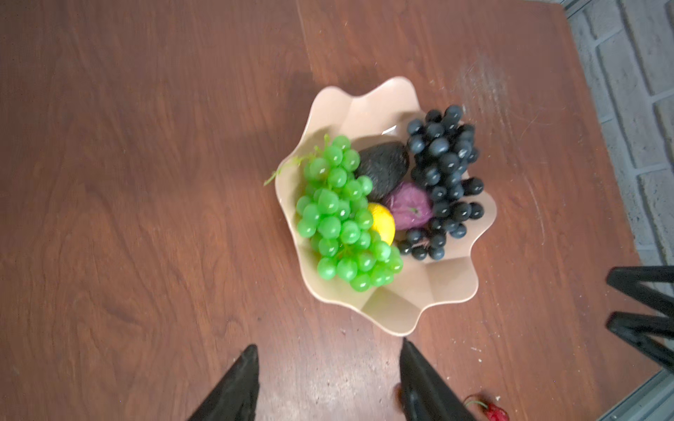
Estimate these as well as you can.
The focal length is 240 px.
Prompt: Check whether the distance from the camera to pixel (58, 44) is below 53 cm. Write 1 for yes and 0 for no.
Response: 1

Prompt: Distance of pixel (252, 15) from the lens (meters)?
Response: About 0.29 m.

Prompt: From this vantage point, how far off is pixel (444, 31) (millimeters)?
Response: About 384 mm.

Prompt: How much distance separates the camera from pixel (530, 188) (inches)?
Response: About 16 in.

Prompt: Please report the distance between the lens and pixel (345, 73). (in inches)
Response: About 13 in.

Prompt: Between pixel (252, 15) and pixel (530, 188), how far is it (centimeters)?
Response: About 48 cm.

